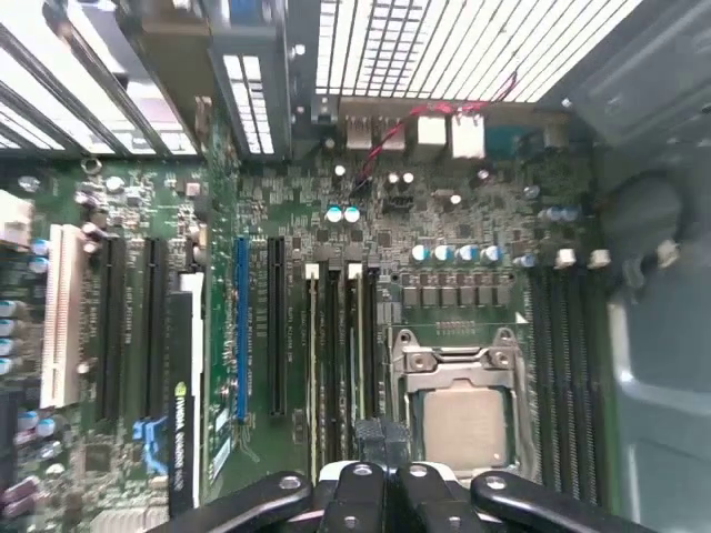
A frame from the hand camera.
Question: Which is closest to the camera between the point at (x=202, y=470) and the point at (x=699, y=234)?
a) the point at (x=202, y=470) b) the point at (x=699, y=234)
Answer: a

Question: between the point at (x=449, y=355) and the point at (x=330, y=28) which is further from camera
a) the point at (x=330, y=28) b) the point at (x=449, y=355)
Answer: b

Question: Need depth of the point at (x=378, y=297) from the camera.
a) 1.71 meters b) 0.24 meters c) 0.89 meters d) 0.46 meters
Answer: b

